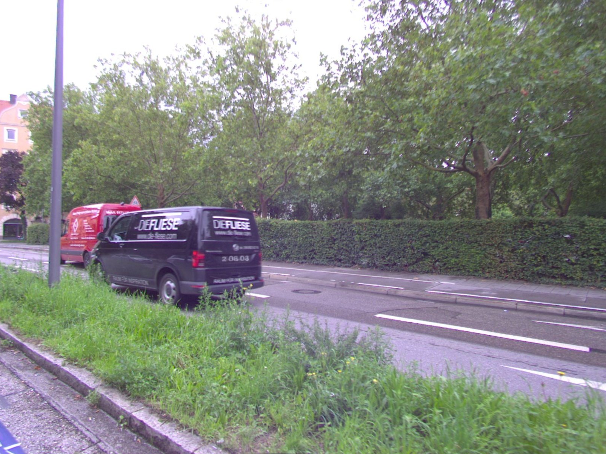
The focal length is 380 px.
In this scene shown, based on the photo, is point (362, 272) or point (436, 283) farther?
point (362, 272)

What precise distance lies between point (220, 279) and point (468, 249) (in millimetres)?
8900

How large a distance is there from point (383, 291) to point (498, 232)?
14.0ft

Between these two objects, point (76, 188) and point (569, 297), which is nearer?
point (569, 297)

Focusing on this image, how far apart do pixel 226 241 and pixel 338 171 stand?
9.24 m

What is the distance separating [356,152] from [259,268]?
867 cm

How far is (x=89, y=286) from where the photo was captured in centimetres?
648

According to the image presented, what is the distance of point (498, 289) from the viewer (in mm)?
9929

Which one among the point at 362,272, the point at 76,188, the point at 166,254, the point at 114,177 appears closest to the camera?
the point at 166,254

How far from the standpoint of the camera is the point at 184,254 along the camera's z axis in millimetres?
6708

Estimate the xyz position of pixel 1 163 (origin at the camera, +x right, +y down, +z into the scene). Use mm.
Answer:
(-44218, -9072, 52810)

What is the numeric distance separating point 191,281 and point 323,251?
942 centimetres

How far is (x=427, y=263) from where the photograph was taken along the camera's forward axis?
13.1m

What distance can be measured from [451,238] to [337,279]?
3.97m

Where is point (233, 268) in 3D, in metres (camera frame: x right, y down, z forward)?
(-1.16, 0.67, 6.21)

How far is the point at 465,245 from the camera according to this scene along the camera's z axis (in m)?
12.3

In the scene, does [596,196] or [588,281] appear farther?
[596,196]

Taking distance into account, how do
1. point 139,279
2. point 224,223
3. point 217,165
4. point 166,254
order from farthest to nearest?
1. point 217,165
2. point 139,279
3. point 166,254
4. point 224,223

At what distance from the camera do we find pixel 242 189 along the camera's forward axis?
2028 centimetres

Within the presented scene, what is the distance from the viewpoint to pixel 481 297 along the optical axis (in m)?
8.98

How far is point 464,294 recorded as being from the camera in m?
9.20

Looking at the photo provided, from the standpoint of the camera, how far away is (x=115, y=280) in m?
8.25

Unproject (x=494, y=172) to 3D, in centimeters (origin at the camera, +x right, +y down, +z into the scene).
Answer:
(766, -215, 1572)
